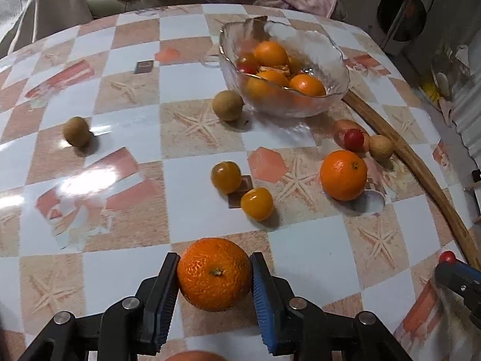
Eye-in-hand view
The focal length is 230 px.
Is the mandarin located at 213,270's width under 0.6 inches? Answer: no
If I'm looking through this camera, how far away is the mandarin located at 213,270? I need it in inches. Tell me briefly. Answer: 3.8 inches from the camera.
